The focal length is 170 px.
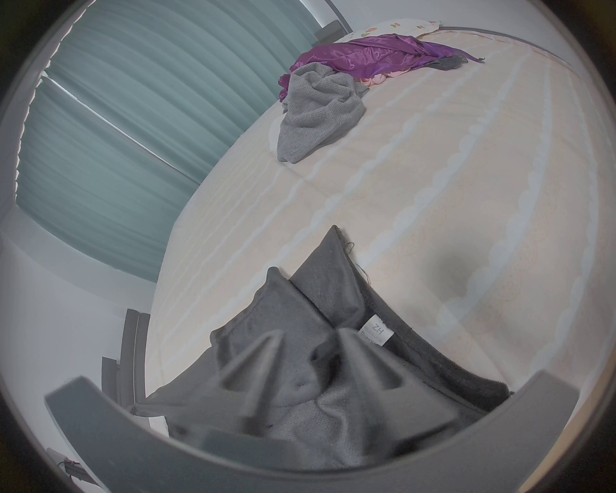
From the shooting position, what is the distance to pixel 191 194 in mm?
1366

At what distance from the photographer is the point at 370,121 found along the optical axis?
21.0 centimetres

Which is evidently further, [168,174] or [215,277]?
[168,174]

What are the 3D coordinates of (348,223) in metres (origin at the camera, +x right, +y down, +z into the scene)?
(0.041, -0.023, 0.162)

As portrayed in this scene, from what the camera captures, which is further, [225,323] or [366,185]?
[225,323]

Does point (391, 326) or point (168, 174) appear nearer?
point (391, 326)

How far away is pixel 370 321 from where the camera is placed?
0.111 m

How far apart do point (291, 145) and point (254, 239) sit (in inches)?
6.87

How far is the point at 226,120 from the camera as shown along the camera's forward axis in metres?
1.063

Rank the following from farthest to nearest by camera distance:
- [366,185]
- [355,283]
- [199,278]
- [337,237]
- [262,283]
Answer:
[199,278], [262,283], [366,185], [337,237], [355,283]

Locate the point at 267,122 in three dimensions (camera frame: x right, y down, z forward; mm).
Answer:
(-173, -526, 599)

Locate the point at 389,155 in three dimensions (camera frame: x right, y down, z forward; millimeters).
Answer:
(94, -104, 165)

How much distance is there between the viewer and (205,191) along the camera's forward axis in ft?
2.415

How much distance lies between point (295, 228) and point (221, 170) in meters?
0.742

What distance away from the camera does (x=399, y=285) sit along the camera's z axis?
0.373ft

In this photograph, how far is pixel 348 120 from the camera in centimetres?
21.1

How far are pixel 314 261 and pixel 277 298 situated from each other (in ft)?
0.189

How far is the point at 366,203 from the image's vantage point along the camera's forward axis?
15.9 centimetres

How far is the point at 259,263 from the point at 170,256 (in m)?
0.783

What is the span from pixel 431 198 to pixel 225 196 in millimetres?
484

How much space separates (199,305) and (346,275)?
11.86 inches

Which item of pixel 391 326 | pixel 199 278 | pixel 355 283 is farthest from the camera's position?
pixel 199 278

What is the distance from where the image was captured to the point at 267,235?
0.234 metres
